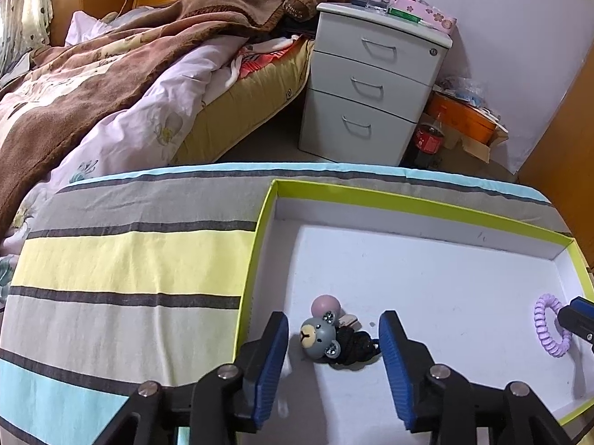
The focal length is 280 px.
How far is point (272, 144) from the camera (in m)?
1.018
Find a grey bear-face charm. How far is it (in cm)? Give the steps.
Position in the image: (317, 332)
Opposite edges: (317, 317), (322, 357)
Size in the image = √((322 − 317)² + (357 − 317)²) = 40 px
Physical size ≈ 1.9 cm
Distance = focal length × physical size / size in the image = 280 × 1.9 / 40 = 13.3 cm
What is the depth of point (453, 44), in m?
0.861
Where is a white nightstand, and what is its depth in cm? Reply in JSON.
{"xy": [375, 65], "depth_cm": 69.0}
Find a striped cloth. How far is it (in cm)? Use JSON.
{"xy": [128, 284], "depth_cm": 13.1}
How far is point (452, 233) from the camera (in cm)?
19.1
